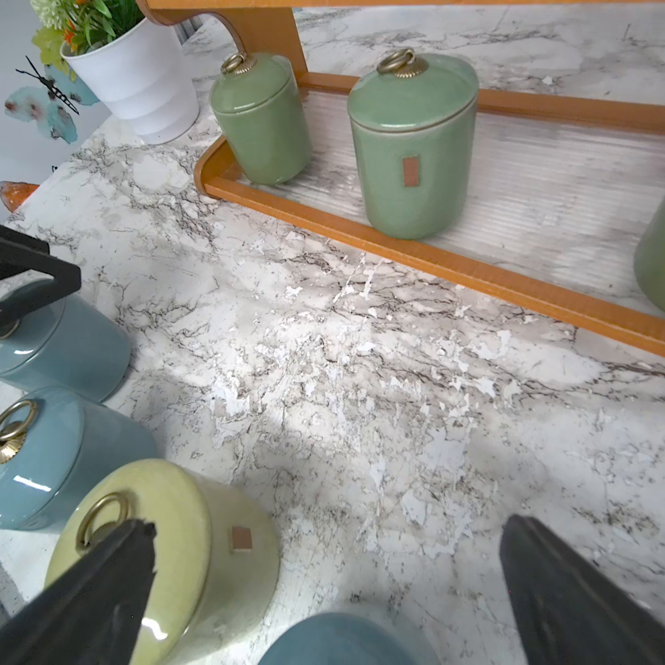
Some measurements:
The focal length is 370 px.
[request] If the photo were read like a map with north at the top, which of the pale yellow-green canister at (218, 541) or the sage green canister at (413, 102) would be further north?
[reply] the sage green canister
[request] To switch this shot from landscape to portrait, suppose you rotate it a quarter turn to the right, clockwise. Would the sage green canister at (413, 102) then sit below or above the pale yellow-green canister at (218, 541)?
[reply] below
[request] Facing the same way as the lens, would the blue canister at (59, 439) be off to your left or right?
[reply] left
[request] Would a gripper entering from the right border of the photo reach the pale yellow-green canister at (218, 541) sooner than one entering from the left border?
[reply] no
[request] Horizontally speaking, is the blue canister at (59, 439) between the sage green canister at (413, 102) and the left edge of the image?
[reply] yes
